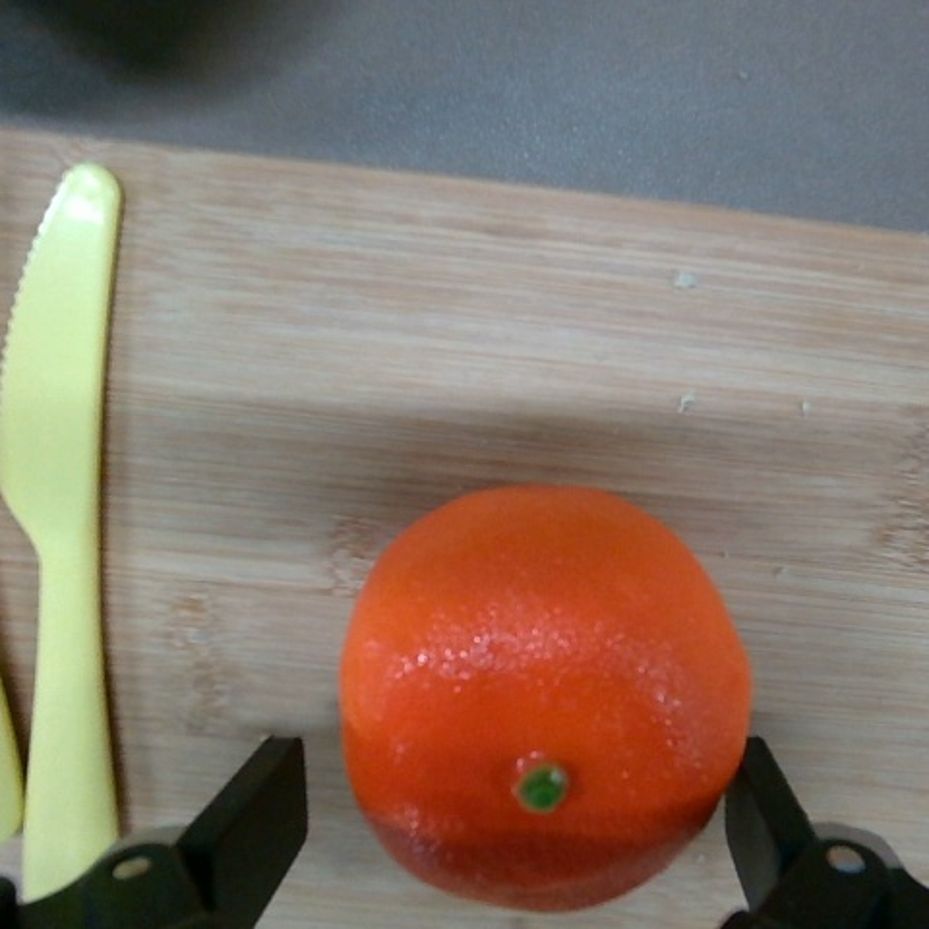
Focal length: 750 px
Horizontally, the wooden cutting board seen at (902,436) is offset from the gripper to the right.
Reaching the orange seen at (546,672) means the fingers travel 8 mm to the right, 37 mm up and 50 mm back.
